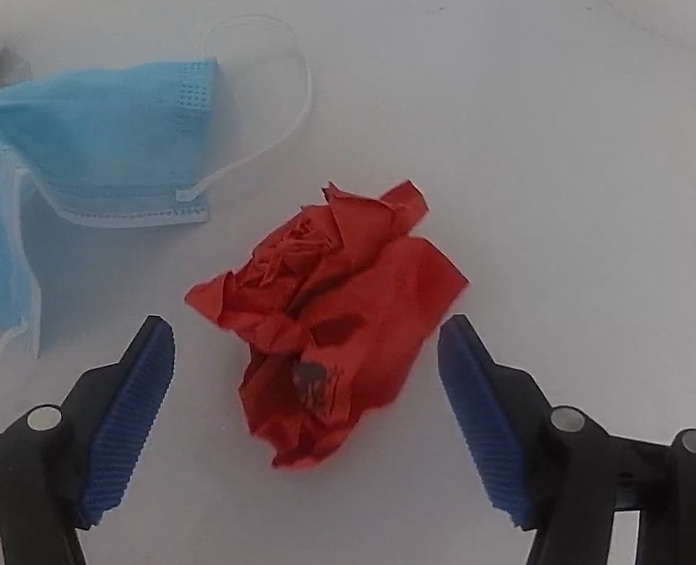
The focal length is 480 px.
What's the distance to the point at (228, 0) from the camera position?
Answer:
7.6 inches.
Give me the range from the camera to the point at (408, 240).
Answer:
5.0 inches.
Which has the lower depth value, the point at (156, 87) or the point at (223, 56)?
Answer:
The point at (156, 87).
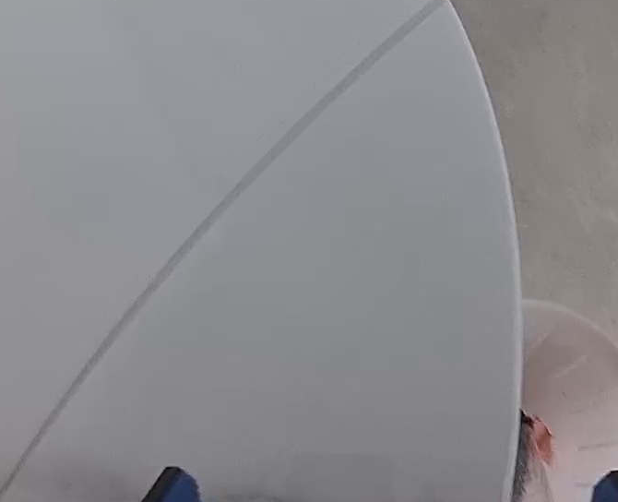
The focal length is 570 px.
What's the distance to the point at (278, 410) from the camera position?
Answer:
9.6 inches.
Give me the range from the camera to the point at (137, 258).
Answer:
10.9 inches.
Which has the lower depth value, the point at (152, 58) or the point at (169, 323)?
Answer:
The point at (169, 323).
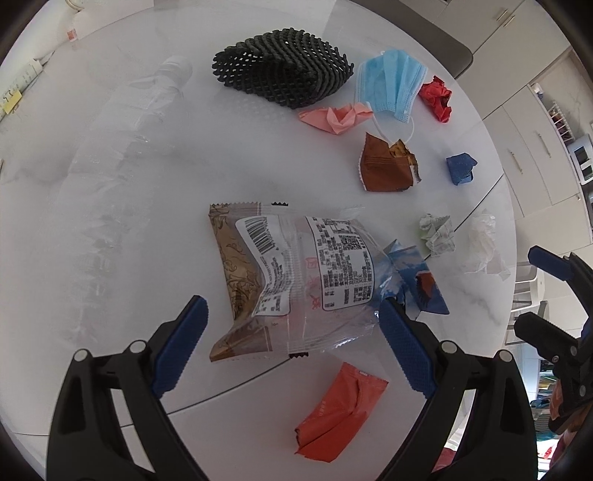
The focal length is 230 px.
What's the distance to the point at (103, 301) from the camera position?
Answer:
4.7 inches.
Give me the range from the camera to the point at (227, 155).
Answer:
6.5 inches.
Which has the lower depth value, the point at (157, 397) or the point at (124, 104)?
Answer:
The point at (157, 397).
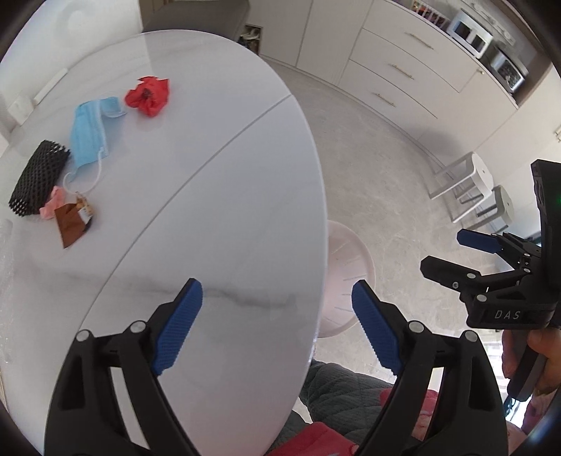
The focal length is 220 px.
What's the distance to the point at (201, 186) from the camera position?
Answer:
8.5 inches.
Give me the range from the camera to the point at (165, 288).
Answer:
7.0 inches.
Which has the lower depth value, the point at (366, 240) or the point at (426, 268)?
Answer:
The point at (426, 268).
